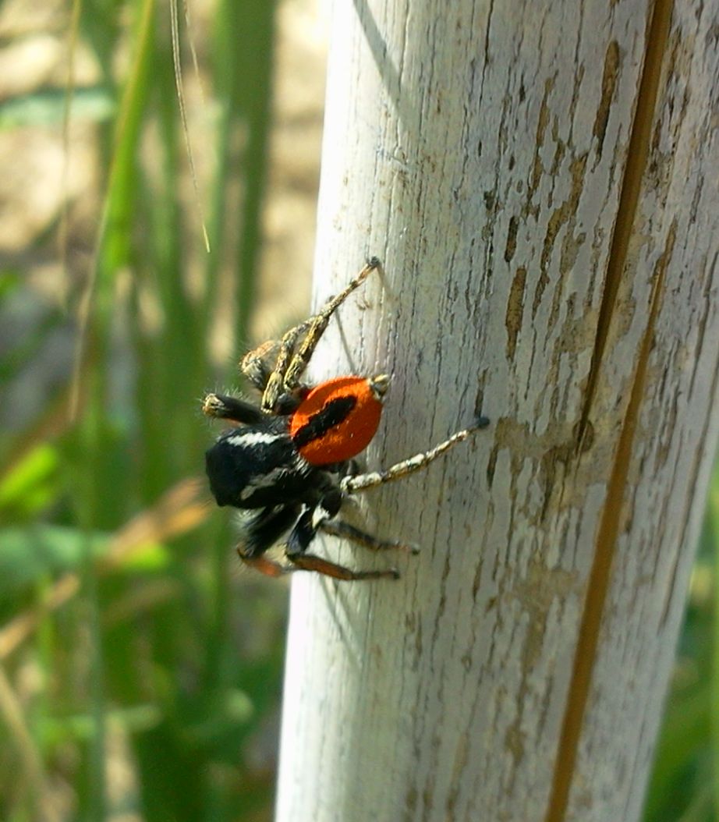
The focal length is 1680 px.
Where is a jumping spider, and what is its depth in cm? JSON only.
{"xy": [303, 451], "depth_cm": 7.3}
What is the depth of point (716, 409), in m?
0.06
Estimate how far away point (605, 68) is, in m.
0.05
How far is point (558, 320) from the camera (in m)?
0.05
